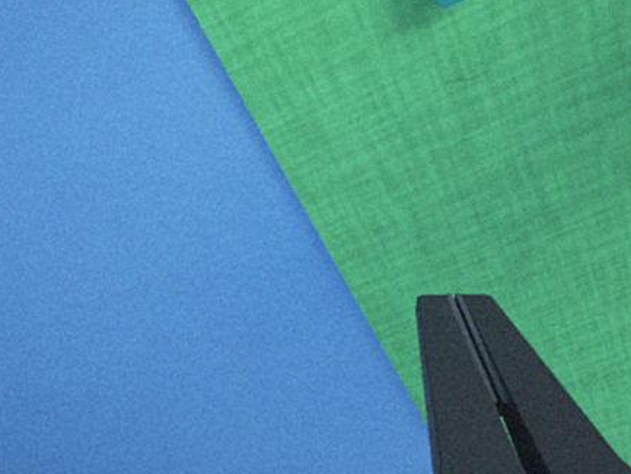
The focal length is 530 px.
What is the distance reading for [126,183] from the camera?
23.7 centimetres

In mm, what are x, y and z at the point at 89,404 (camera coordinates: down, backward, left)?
(98, -314, 133)

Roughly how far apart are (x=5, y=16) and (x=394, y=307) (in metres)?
0.220

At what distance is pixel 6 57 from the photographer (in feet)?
0.664

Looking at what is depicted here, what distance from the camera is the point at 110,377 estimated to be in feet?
0.993

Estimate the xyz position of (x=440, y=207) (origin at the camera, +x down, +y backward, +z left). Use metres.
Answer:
(-0.014, -0.253, -0.059)

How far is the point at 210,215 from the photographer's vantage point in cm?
24.9

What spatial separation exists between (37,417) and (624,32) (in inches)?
14.21

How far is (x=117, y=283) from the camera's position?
10.52 inches

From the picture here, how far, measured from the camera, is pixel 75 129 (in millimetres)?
221

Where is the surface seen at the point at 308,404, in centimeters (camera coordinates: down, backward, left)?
(10.0, -32.6, 0.5)

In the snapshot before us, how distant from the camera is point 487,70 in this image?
217 mm

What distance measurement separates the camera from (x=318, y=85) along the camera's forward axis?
21.5 cm

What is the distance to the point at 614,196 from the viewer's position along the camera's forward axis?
10.07 inches
